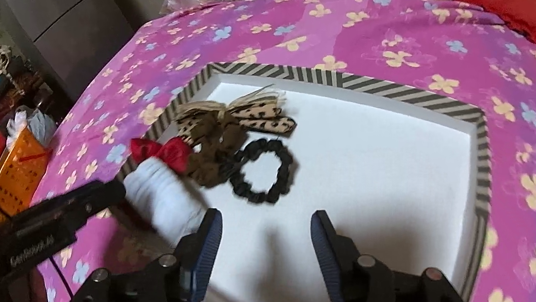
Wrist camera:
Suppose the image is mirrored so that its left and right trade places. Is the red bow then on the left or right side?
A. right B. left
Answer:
A
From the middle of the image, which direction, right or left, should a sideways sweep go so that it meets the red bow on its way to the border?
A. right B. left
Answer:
B
